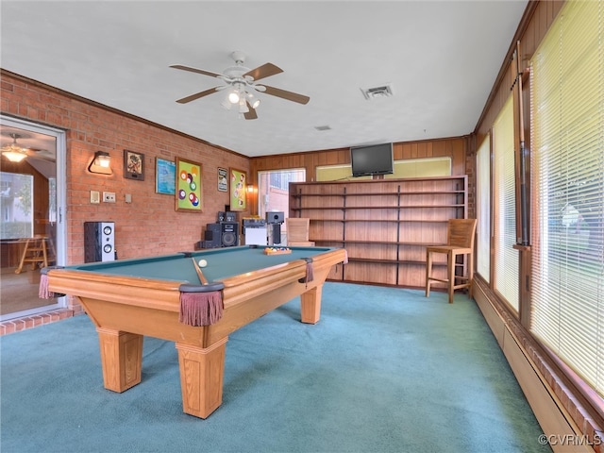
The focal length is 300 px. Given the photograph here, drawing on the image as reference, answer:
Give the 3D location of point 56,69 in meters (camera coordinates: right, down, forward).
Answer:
(-2.41, -1.54, 2.95)

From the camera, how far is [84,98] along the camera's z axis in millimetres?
3639

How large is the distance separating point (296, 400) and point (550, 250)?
5.70 ft

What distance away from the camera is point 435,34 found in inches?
94.5

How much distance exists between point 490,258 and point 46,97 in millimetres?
5343

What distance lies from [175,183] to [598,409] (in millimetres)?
5208

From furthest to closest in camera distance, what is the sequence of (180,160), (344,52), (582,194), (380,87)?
1. (180,160)
2. (380,87)
3. (344,52)
4. (582,194)

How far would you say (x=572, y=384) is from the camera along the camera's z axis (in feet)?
4.37

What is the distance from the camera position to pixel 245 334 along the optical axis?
2.90 metres

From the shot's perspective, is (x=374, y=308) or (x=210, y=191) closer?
(x=374, y=308)

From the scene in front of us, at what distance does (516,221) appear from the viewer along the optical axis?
209cm

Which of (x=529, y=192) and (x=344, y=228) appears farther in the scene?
(x=344, y=228)

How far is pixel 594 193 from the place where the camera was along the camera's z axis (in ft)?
4.10

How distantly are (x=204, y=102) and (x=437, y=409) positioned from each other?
12.6ft

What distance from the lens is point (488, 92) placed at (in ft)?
11.4

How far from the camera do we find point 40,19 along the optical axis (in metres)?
2.23

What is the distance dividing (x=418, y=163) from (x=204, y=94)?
4185 millimetres

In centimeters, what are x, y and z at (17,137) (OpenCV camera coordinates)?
(-310, -97, 329)

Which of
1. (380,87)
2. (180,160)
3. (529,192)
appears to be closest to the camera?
(529,192)

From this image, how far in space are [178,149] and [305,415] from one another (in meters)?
4.63

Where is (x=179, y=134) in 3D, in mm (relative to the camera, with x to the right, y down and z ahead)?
(-2047, -1541, 5055)

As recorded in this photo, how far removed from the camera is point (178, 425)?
159 centimetres

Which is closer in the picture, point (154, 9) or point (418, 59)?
point (154, 9)
